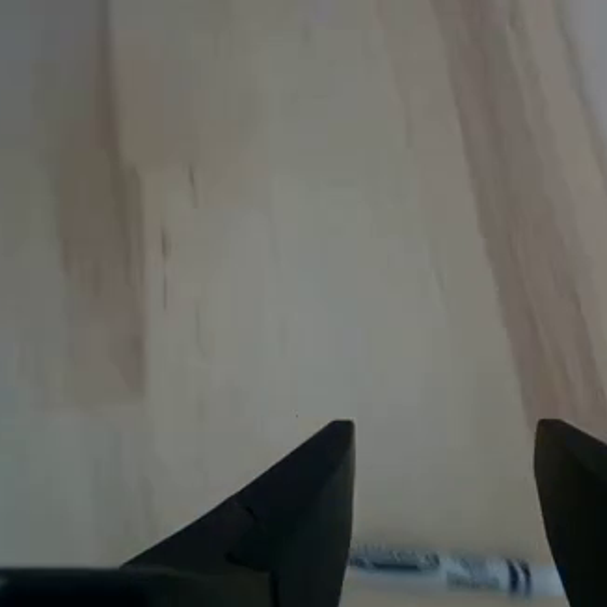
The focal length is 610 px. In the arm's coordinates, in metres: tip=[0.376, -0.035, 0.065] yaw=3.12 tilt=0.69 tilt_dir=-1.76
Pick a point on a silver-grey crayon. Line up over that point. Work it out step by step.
Silver-grey crayon: pixel (455, 570)
Where the gripper would land: (396, 476)
Offset right in the picture ≈ 0.017 m
Offset up in the picture ≈ -0.026 m
Picture right, in the arm's axes = (cos(yaw), sin(yaw)) = (cos(3.12), sin(3.12)) = (-1.000, 0.022)
Picture up, in the arm's axes = (-sin(yaw), cos(yaw)) = (-0.022, -1.000)
Move = offset right × picture right + offset up × picture up = 0.017 × (-1.000, 0.022) + (-0.026) × (-0.022, -1.000) = (-0.016, 0.026) m
Target = tip + move = (0.376, -0.035) + (-0.016, 0.026) = (0.360, -0.009) m
Length of the move = √((-0.016)² + 0.026²) = 0.031 m
Lined up before the move (within 0.02 m)? 0.031 ≥ 0.02, so no
